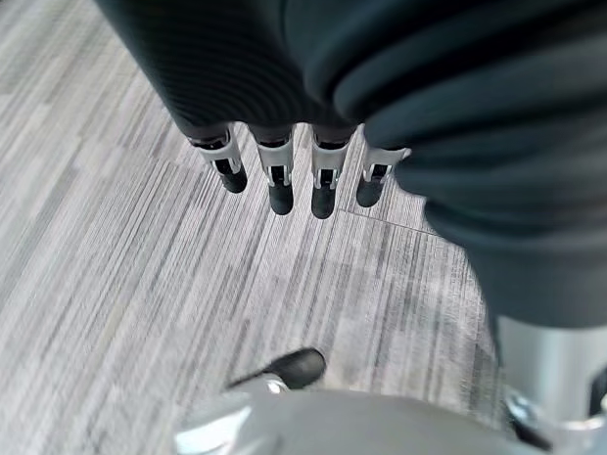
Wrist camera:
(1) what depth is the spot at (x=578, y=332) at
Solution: Approximately 6.1 cm
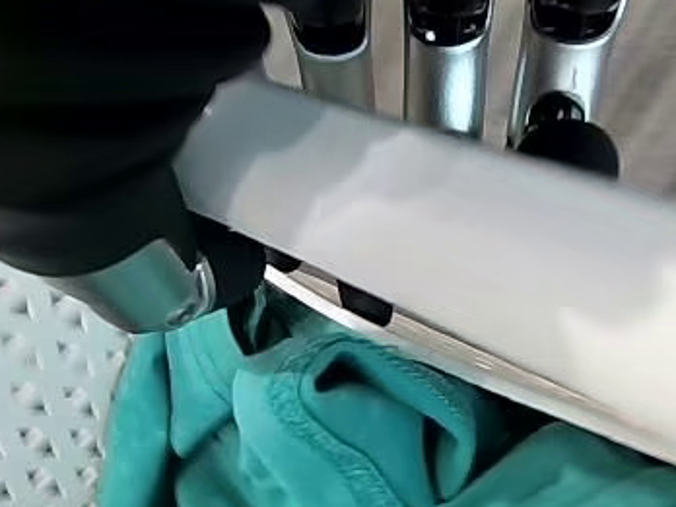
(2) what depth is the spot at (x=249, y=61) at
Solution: Approximately 6.7 cm
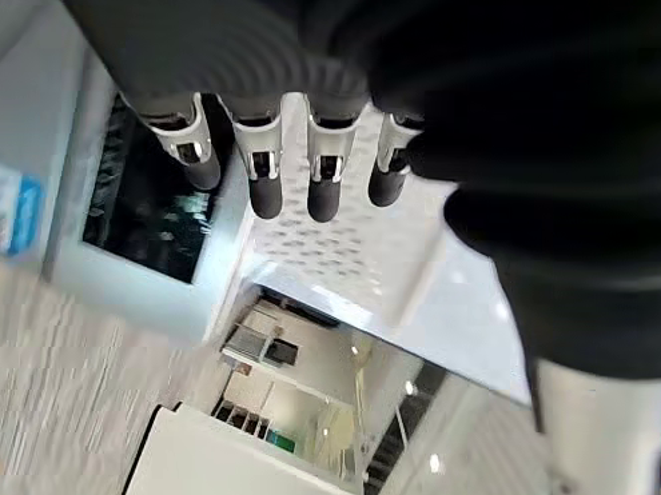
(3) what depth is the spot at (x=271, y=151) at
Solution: Approximately 18.4 cm
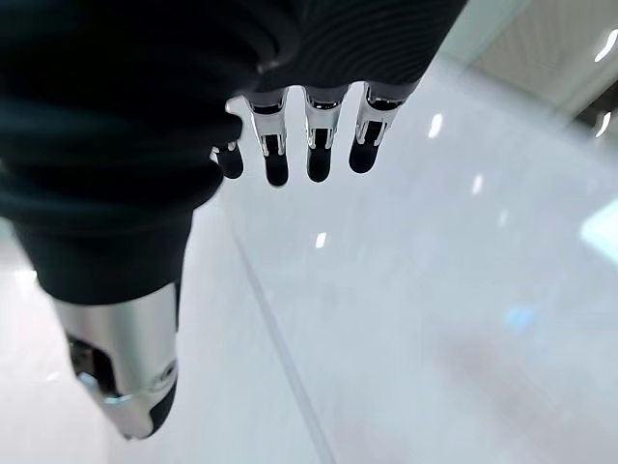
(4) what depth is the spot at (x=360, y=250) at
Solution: Approximately 61.2 cm
